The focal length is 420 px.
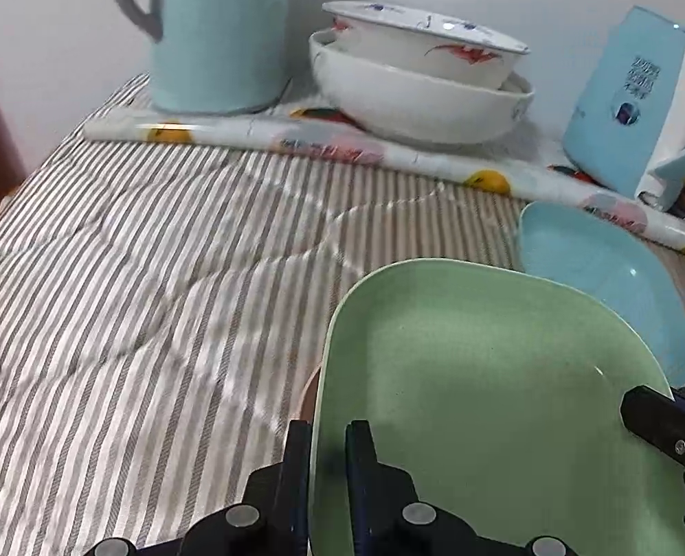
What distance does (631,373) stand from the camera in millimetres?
145

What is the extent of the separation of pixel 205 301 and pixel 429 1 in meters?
0.387

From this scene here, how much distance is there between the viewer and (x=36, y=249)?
0.224m

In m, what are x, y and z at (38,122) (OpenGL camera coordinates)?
(-0.435, 0.243, -0.470)

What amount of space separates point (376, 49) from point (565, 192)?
0.603 feet

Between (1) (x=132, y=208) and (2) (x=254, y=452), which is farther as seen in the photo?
(1) (x=132, y=208)

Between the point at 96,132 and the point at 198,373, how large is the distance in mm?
244

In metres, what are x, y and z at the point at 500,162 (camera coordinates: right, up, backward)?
(0.127, 0.096, -0.317)

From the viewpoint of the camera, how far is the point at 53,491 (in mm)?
133

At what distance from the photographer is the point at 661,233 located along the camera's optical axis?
12.22 inches

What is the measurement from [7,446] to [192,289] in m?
0.130

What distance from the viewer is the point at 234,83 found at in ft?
1.063

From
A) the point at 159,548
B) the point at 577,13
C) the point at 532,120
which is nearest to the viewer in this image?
the point at 159,548

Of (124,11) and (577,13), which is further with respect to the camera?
(577,13)

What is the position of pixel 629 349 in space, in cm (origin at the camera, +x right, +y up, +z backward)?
(12.3, -2.7, -14.9)

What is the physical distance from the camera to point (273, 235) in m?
0.251

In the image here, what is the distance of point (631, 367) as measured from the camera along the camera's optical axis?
0.146 metres

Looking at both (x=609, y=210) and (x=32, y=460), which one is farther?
(x=609, y=210)

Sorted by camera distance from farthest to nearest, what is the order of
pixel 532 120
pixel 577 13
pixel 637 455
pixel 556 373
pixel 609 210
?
pixel 532 120 → pixel 577 13 → pixel 609 210 → pixel 556 373 → pixel 637 455

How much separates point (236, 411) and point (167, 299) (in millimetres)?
76

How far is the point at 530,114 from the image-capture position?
453 mm

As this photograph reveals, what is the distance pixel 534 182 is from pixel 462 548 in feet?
0.992

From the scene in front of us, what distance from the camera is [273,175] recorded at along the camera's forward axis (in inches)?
11.57
